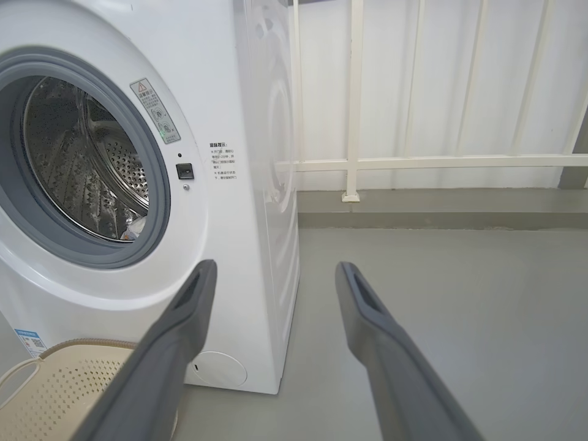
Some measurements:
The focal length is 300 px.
Measured from the camera, the point at (76, 112) sits behind the point at (93, 305) by 9.9 cm.
Measured from the camera, the point at (529, 269) sits behind the point at (536, 403) by 34.0 cm.
Measured from the camera, the point at (509, 348) sits behind the point at (218, 86) by 33.2 cm.
The range from the camera to the point at (76, 228) is 52.1 cm.
Between the point at (93, 305) and the point at (76, 112), the distance is 42.0 cm.
